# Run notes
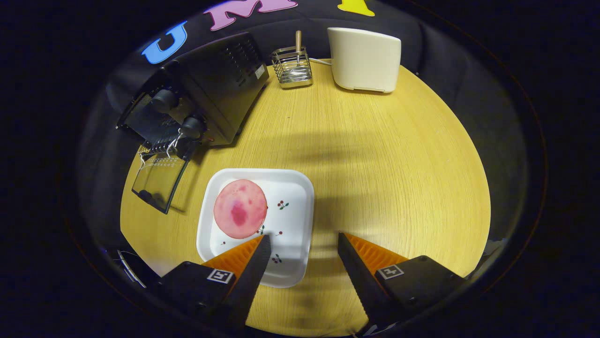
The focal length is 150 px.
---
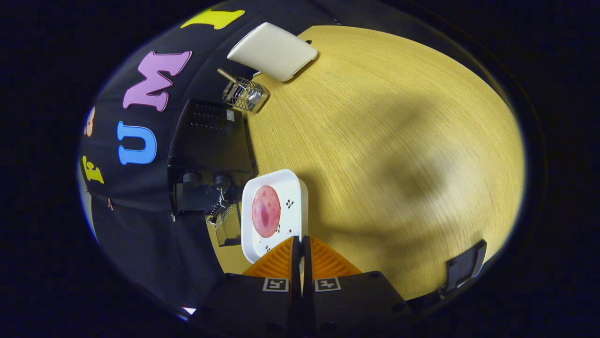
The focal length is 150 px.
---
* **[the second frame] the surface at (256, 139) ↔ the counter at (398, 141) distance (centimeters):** 28.9
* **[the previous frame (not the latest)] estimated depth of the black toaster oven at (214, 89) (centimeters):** 14.7
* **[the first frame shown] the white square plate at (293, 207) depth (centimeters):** 17.6
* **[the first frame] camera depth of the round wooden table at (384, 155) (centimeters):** 18.3
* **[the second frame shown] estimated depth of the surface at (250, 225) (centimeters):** 22.1
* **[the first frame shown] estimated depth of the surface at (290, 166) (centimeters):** 20.0
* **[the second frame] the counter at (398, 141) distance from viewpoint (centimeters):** 15.0
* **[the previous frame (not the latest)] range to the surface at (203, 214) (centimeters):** 18.1
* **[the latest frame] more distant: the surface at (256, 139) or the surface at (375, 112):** surface at (256, 139)
